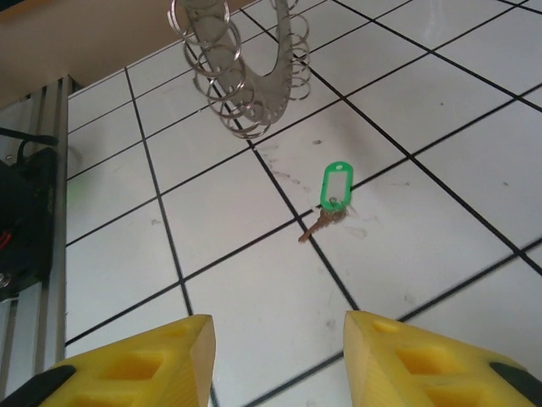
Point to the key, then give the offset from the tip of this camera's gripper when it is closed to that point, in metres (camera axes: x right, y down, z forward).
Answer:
(319, 225), offset (0.034, -0.021, 0.152)

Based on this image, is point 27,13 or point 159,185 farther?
point 27,13

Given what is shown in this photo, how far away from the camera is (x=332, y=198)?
255 millimetres

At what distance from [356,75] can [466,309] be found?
0.804 feet

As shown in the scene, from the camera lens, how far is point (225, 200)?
287 millimetres

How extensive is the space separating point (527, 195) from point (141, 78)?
1.537ft

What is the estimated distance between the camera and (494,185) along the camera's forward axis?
225mm

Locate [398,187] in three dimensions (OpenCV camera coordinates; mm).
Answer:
(94, -14, 246)

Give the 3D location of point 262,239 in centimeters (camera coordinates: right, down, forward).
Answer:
(-0.7, 2.4, 25.3)

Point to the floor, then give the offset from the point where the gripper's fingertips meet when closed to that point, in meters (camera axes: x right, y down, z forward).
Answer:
(423, 127), offset (0.123, -0.099, 0.180)

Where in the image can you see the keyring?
(246, 85)

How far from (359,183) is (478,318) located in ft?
0.392

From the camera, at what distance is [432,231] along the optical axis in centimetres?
21.9

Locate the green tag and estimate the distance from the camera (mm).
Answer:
[336, 180], 265 mm

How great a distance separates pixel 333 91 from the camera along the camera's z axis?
334 mm

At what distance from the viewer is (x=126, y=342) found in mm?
73

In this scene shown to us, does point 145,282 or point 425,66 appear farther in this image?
point 425,66

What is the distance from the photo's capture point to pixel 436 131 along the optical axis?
0.267 m

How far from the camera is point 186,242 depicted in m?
0.273

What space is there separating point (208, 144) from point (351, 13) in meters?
0.254

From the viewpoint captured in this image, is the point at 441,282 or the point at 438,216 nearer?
the point at 441,282
